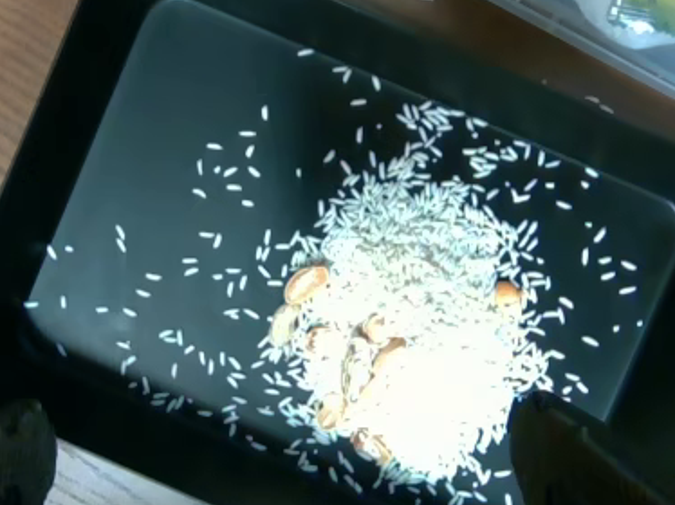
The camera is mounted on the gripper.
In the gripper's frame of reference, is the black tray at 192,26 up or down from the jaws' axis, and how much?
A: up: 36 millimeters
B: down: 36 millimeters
A: up: 36 millimeters
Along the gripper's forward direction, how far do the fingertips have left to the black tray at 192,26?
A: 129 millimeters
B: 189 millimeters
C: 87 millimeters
B: 189 millimeters
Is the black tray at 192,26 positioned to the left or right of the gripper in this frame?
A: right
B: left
B: left
